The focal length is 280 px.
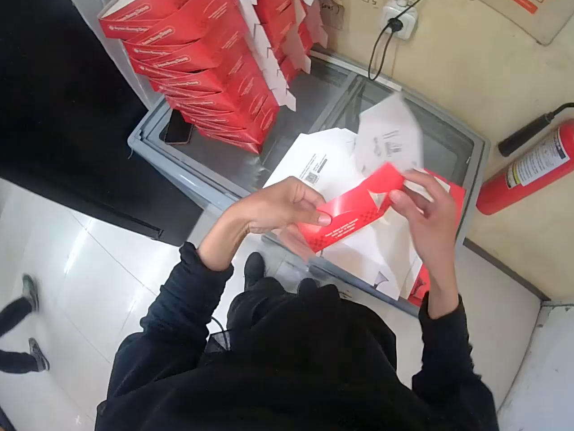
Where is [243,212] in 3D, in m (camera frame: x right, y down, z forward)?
(-0.053, -0.003, 0.340)

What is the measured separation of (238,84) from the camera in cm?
47.5

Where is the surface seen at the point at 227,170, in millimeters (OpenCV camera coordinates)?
(-298, -225, 1351)

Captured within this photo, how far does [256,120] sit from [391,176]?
345mm

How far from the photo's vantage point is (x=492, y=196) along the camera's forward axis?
72.5cm

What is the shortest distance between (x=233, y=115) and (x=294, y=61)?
24.2cm

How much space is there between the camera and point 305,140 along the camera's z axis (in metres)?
0.600

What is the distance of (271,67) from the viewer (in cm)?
49.4

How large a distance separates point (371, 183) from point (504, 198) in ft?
2.226

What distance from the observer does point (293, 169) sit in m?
0.588

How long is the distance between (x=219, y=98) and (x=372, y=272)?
0.442m

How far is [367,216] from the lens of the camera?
13.96 inches

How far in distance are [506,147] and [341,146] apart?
1.618 feet

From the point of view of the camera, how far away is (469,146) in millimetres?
662

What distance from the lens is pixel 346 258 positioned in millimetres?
537

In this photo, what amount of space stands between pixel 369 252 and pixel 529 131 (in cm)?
54.9

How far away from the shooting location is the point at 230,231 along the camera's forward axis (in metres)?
0.346

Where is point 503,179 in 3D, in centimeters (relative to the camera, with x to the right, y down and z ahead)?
(66.9, -11.1, 66.4)
